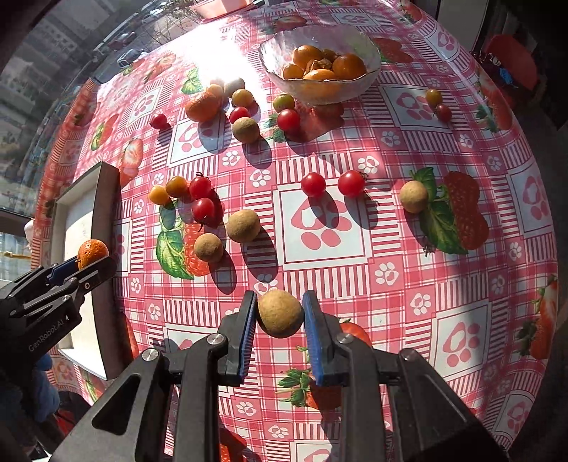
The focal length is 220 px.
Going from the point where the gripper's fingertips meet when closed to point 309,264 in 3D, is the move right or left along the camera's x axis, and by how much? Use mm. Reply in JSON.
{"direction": "right", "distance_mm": 23}

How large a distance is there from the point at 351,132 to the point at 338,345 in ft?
0.613

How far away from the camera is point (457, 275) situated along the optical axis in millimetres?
142

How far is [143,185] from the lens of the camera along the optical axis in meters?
0.230

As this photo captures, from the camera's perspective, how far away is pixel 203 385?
0.168ft

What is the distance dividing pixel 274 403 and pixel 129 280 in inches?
8.20

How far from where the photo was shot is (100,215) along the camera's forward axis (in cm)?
21.0

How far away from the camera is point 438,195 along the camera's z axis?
0.155 m

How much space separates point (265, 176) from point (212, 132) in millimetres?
94

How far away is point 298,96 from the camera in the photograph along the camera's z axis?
17.6 cm

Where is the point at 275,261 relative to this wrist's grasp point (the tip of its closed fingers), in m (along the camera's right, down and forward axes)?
(-0.004, -0.021, 0.050)

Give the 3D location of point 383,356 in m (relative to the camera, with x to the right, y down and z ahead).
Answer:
(0.039, 0.042, 0.066)

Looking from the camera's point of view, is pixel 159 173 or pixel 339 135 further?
pixel 159 173

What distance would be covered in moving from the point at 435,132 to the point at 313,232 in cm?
17.2

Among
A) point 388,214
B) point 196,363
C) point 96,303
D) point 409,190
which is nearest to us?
point 196,363

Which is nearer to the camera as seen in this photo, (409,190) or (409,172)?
(409,190)

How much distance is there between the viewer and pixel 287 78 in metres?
0.189

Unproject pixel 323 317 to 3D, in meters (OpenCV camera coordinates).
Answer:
(0.020, 0.033, 0.091)

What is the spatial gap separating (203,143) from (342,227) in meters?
0.174

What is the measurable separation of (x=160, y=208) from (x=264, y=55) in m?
0.203

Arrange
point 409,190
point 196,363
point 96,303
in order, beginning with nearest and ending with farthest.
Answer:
point 196,363 < point 409,190 < point 96,303

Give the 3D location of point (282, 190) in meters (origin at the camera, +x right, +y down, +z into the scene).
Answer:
(0.003, -0.045, 0.187)

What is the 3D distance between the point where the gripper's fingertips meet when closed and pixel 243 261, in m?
0.067

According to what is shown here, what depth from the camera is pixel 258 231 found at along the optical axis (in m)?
0.171

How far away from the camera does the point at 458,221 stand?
147 millimetres

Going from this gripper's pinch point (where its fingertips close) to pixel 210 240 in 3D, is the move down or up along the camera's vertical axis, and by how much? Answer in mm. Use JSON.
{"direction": "up", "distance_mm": 38}
